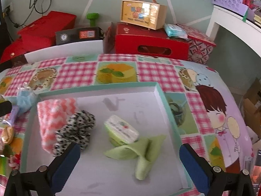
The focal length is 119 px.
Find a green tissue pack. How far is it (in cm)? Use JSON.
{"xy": [122, 130], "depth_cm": 15.2}
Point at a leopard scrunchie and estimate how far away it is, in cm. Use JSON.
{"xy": [76, 131], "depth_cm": 17.8}
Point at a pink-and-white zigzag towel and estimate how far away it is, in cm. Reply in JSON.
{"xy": [55, 115], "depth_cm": 17.5}
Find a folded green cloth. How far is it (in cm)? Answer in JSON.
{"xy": [142, 152], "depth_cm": 14.0}
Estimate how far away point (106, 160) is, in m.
0.19
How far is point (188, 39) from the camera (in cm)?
45.6
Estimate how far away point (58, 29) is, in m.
0.37
